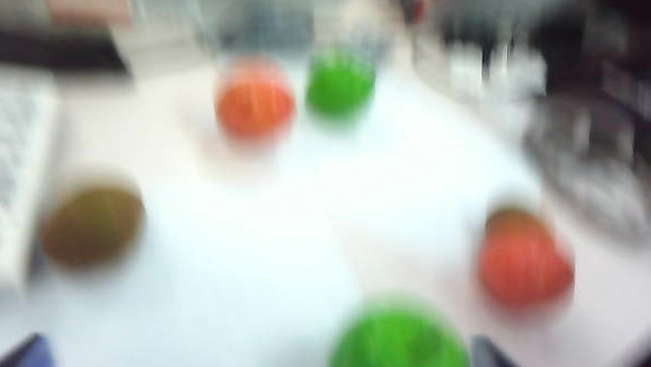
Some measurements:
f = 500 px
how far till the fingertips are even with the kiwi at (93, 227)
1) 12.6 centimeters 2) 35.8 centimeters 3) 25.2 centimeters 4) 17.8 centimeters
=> 4
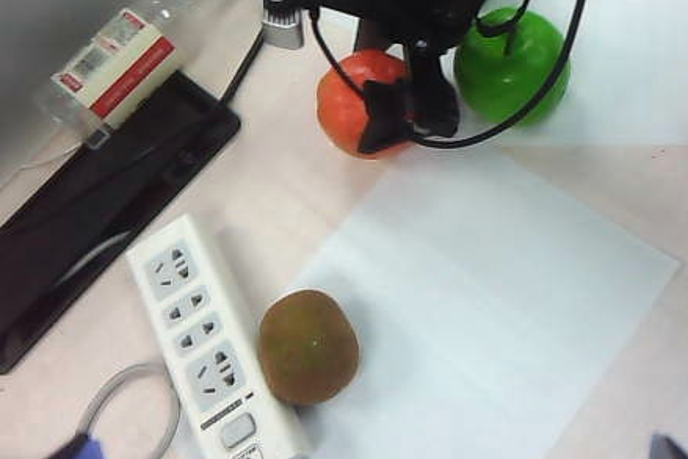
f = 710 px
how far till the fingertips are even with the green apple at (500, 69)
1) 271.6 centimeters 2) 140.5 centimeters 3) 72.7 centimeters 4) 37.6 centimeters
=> 4
